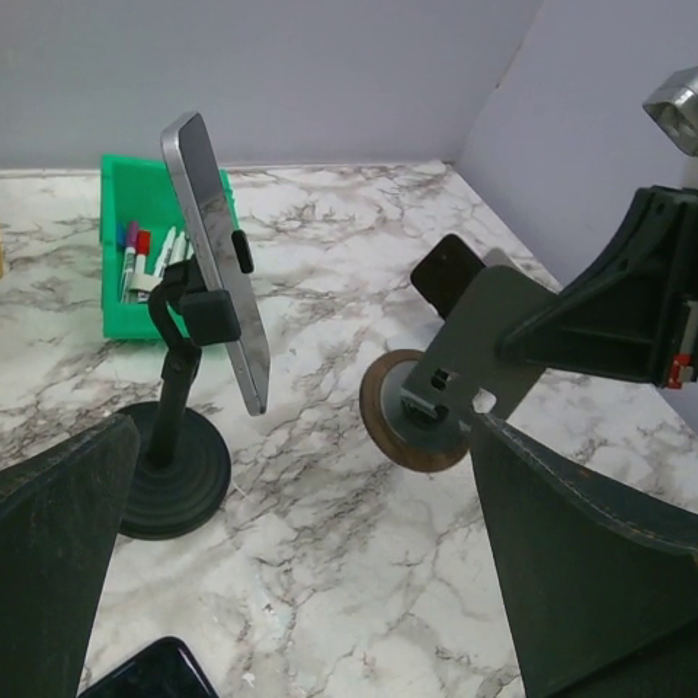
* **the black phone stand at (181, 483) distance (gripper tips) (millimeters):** 304
